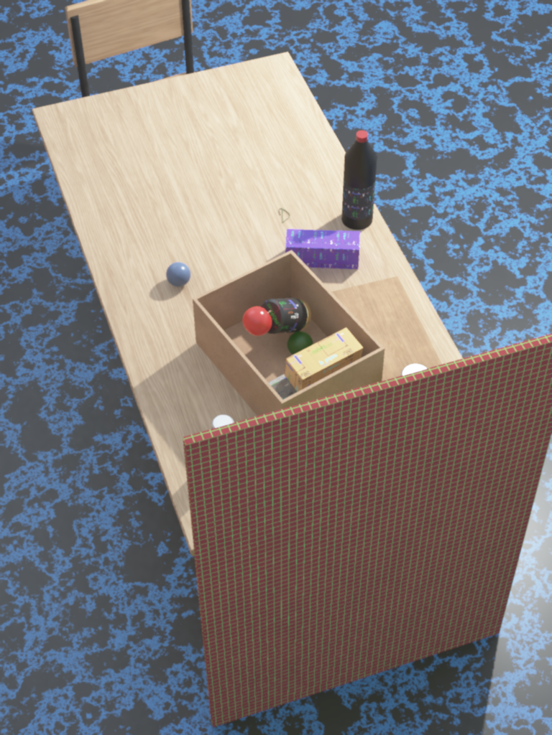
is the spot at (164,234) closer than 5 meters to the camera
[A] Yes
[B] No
[A]
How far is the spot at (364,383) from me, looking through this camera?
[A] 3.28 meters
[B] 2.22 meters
[A]
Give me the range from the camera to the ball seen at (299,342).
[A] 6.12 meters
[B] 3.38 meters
[B]
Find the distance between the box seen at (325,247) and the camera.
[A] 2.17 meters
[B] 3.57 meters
[B]
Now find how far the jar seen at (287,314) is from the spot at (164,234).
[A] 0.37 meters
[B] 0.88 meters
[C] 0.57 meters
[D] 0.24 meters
[C]
